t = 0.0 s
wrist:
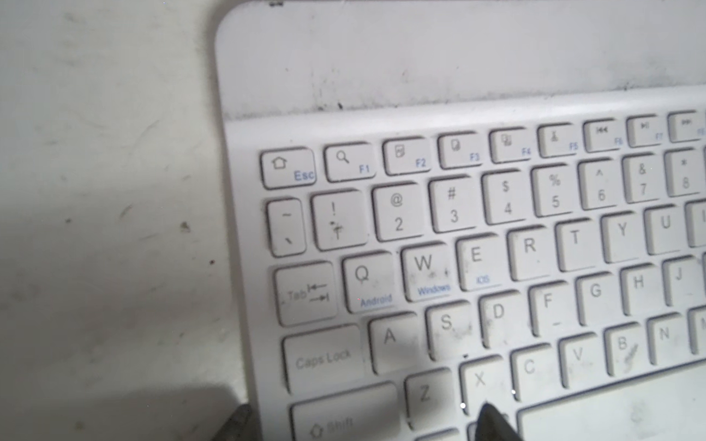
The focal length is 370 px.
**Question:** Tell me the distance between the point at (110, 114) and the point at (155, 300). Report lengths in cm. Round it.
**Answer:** Approx. 4 cm

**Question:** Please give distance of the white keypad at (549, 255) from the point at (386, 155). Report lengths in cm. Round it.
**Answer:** Approx. 6 cm

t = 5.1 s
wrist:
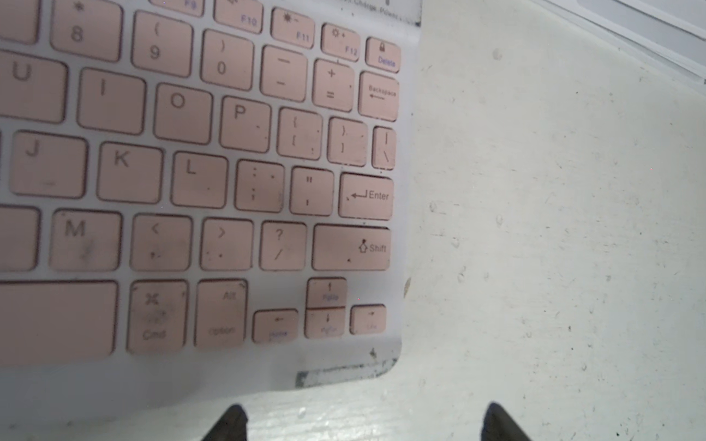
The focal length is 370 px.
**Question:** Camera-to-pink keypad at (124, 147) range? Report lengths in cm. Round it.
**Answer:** Approx. 9 cm

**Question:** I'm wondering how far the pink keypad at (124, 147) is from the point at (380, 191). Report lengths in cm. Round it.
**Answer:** Approx. 8 cm

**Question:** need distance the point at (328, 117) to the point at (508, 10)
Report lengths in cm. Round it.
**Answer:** Approx. 10 cm

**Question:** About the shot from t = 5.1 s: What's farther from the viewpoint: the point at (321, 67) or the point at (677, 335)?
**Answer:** The point at (677, 335)

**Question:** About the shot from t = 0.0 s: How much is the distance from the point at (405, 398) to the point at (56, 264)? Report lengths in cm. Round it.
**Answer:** Approx. 8 cm

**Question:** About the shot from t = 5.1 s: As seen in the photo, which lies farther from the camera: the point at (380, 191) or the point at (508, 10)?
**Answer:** The point at (508, 10)

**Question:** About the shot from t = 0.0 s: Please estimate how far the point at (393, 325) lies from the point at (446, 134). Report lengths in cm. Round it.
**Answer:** Approx. 5 cm

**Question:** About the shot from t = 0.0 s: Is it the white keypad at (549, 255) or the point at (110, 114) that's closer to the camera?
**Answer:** The point at (110, 114)

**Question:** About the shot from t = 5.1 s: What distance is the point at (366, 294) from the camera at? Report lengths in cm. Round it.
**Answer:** Approx. 13 cm

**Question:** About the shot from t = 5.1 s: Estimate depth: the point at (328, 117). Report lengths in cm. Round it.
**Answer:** Approx. 12 cm

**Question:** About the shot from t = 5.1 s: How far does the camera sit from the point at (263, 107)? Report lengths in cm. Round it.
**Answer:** Approx. 11 cm

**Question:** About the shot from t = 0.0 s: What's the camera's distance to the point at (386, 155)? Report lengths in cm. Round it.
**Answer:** Approx. 10 cm

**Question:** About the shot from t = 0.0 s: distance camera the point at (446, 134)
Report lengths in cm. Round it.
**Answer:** Approx. 11 cm

